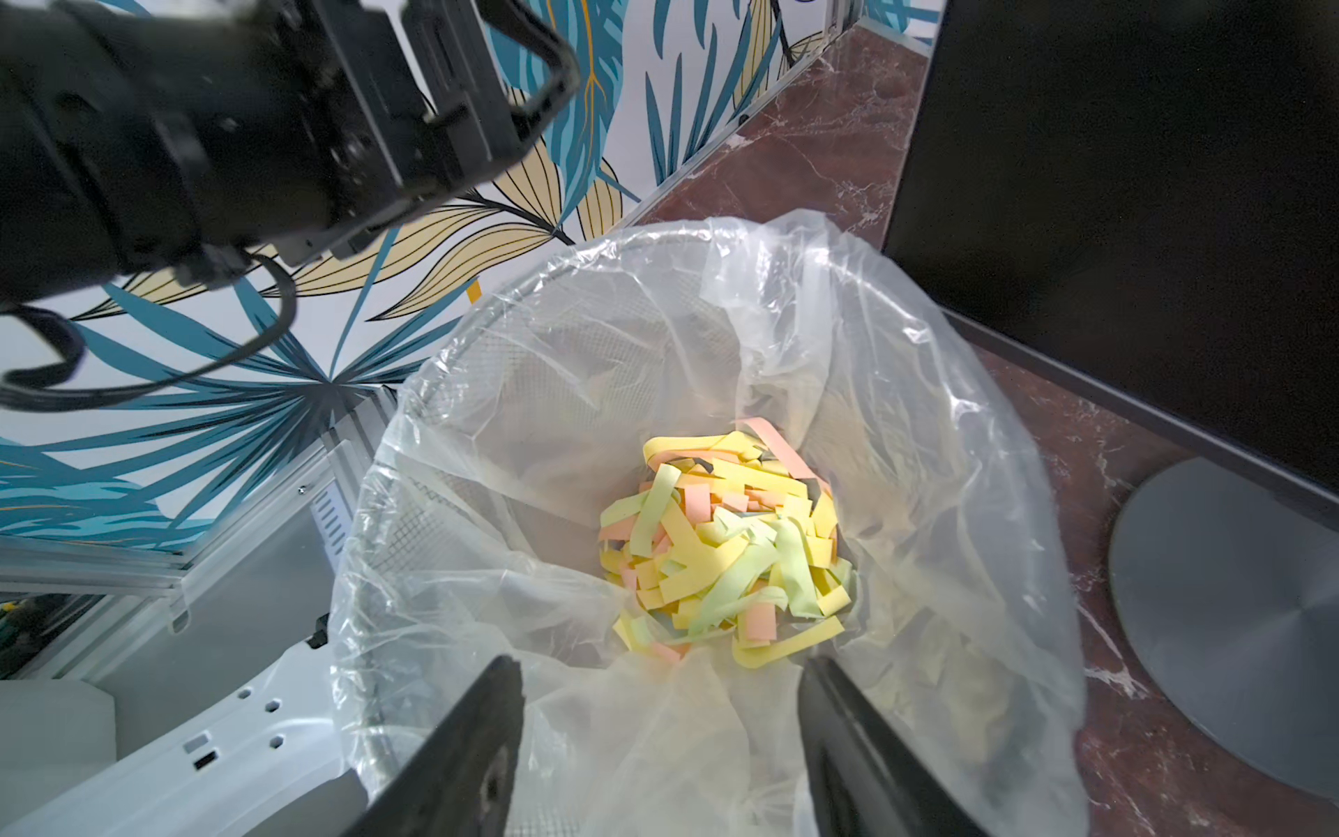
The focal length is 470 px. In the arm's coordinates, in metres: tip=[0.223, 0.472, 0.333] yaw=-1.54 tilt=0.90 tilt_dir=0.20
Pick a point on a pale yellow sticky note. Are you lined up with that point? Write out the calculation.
Pale yellow sticky note: at (750, 658)
Spot straight below the gripper: (731, 649)
Offset right in the image ≈ 0.012 m
Offset up in the image ≈ -0.004 m
Image right, in the arm's axes = (cos(yaw), sin(yaw)) = (cos(-1.54), sin(-1.54)) = (0.031, -1.000)
Image up, in the arm's axes = (-sin(yaw), cos(yaw)) = (1.000, 0.031)
Move = offset right × image right + offset up × image up = 0.012 × (0.031, -1.000) + (-0.004) × (1.000, 0.031) = (-0.004, -0.012) m
Target = tip + move = (0.223, 0.472) + (-0.004, -0.012) = (0.219, 0.460) m
Distance to move = √((-0.004)² + (-0.012)²) = 0.013 m
Lined up (within 0.02 m)? 0.013 < 0.02, so yes
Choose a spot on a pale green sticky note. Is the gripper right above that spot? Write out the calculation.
Pale green sticky note: at (667, 475)
Spot straight below the gripper: (731, 649)
Offset right in the image ≈ -0.046 m
Offset up in the image ≈ 0.113 m
Image right, in the arm's axes = (cos(yaw), sin(yaw)) = (cos(-1.54), sin(-1.54)) = (0.031, -1.000)
Image up, in the arm's axes = (-sin(yaw), cos(yaw)) = (1.000, 0.031)
Move = offset right × image right + offset up × image up = -0.046 × (0.031, -1.000) + 0.113 × (1.000, 0.031) = (0.112, 0.050) m
Target = tip + move = (0.223, 0.472) + (0.112, 0.050) = (0.335, 0.522) m
Distance to move = √(0.112² + 0.050²) = 0.123 m
Lined up (within 0.02 m)? 0.123 ≥ 0.02, so no
